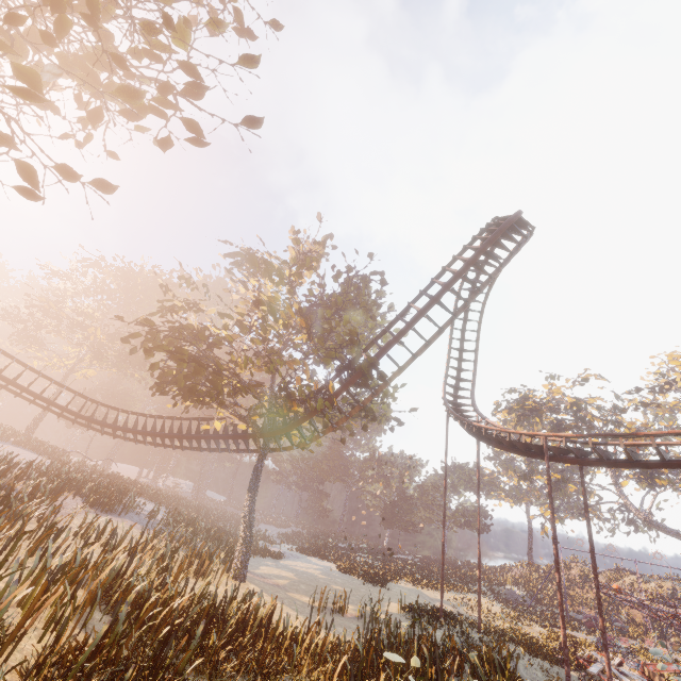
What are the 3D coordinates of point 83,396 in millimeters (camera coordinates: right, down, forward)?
(-19728, 4289, 26141)

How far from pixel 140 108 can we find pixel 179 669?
10.3m

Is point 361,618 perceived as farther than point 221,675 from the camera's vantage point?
Yes

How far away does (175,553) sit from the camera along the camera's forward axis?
13.6m

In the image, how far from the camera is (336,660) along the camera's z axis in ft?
34.4

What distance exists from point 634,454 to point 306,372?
13.6 m

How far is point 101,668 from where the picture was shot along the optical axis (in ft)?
18.3

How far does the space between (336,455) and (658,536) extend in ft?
155

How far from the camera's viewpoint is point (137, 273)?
44.9 meters

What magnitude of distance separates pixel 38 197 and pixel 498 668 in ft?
55.7

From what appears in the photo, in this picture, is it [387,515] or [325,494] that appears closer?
[387,515]

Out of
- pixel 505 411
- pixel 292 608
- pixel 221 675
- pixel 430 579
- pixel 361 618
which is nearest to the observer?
pixel 221 675

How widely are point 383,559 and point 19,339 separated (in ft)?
166

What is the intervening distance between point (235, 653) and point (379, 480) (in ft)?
207

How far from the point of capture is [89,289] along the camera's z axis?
4209cm

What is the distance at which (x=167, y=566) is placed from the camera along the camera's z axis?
10.6m

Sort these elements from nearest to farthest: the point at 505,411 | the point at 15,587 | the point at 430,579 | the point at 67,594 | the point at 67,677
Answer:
the point at 67,677
the point at 15,587
the point at 67,594
the point at 430,579
the point at 505,411

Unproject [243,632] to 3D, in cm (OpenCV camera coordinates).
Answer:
(-270, 810, 944)

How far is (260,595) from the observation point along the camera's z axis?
11648mm

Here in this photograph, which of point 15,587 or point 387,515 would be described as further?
point 387,515

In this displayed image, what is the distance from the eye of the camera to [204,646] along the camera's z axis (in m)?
7.76

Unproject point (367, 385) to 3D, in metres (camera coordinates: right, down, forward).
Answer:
(1.34, 2.23, 16.77)

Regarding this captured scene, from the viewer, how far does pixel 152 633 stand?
7117 millimetres
